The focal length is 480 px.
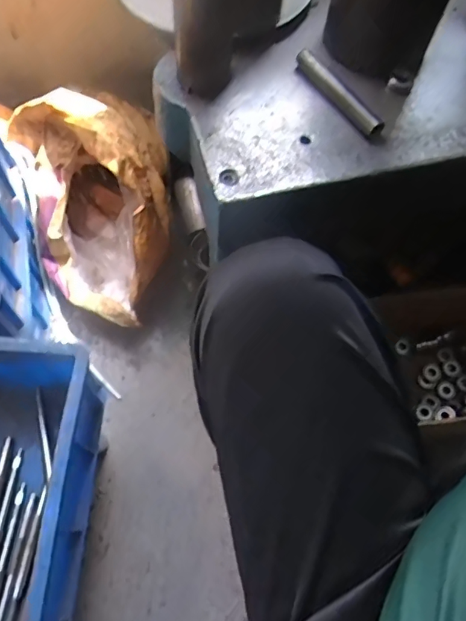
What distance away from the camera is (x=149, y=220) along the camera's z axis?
75.5 centimetres

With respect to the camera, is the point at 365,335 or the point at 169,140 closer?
the point at 365,335

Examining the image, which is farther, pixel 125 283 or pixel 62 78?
pixel 62 78

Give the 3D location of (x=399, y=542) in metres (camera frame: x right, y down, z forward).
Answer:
(0.127, 0.177, 0.379)

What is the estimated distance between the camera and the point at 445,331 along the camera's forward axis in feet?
2.75

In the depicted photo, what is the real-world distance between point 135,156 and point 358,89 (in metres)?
0.35

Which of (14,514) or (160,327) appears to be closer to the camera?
(14,514)

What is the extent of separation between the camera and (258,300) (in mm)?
373

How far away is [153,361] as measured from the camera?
0.87m

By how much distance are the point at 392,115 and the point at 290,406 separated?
368 millimetres

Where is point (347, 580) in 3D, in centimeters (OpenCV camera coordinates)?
(8.1, 19.1, 35.1)

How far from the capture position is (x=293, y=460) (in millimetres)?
365

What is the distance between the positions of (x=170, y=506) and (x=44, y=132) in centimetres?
66.7

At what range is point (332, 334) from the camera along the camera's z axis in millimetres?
380

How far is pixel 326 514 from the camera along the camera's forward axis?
0.35m

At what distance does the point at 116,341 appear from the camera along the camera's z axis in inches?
34.32

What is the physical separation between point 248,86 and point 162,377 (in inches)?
20.38

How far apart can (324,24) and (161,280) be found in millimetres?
502

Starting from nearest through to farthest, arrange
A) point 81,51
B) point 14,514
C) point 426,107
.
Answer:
point 426,107
point 14,514
point 81,51

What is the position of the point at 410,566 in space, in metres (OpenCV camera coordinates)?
(0.123, 0.178, 0.346)

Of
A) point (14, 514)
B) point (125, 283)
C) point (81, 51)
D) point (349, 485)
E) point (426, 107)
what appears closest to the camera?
point (349, 485)

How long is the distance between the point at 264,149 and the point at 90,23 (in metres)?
0.71

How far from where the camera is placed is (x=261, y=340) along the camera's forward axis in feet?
1.23
